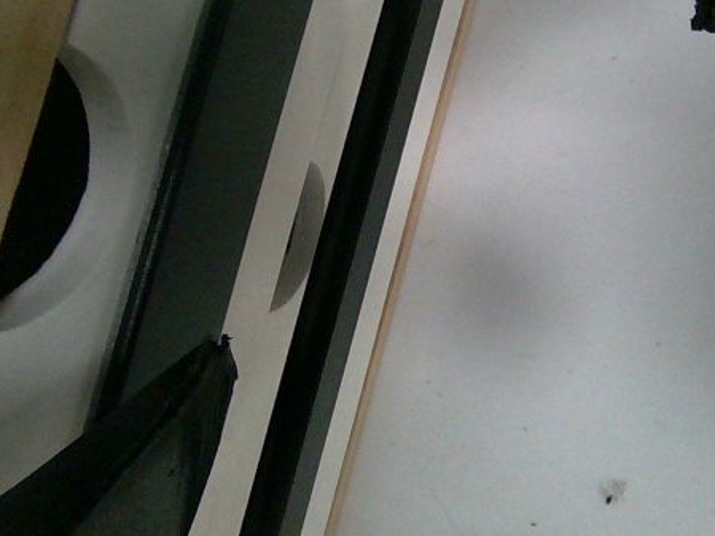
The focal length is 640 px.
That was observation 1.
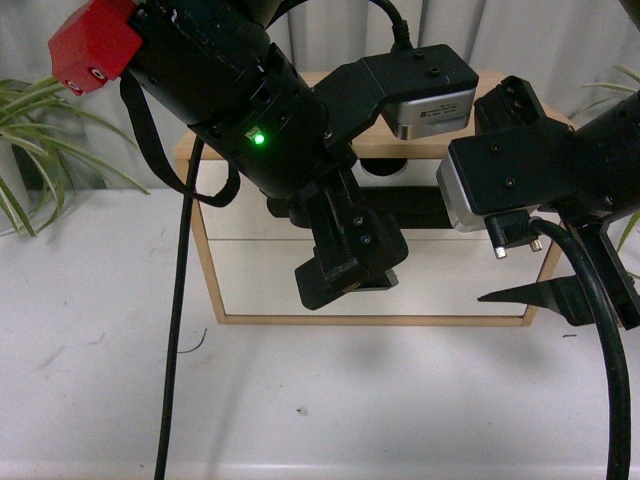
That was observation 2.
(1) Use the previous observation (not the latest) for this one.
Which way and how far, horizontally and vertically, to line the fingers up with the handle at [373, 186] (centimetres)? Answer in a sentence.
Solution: The move is 1.7 cm left and 1.7 cm up.
